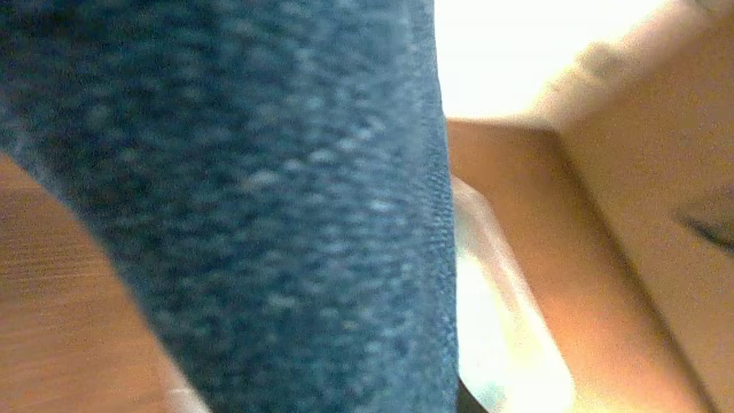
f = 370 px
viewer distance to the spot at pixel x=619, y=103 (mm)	854
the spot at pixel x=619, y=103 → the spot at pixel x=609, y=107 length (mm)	22
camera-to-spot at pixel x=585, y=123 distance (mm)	920
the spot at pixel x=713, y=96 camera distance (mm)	718
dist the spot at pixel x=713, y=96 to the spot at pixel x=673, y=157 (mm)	130
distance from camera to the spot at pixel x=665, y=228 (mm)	816
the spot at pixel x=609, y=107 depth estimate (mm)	872
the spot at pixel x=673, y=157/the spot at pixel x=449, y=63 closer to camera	spot at pixel x=449, y=63
